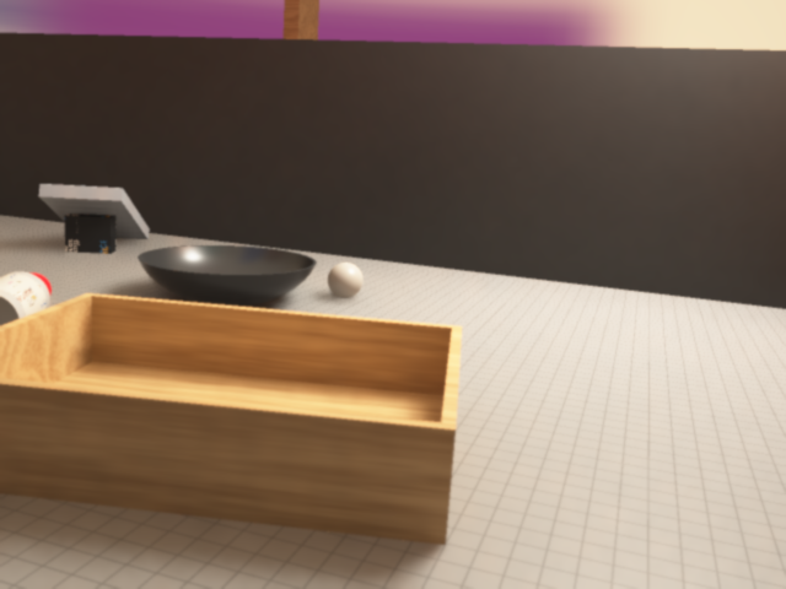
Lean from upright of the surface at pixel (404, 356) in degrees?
0 deg.
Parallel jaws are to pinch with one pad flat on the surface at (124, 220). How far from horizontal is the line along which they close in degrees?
67 deg.
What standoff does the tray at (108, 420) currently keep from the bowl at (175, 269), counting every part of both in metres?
0.168 metres.
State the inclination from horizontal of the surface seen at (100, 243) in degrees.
90 deg.
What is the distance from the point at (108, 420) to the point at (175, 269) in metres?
0.501 metres.
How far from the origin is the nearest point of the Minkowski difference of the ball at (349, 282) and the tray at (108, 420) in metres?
0.289 metres.
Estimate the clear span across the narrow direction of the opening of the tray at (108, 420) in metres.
0.175 metres.
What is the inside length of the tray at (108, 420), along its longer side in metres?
0.255 metres.
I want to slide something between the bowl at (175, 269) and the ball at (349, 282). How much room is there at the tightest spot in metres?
0.021 metres.
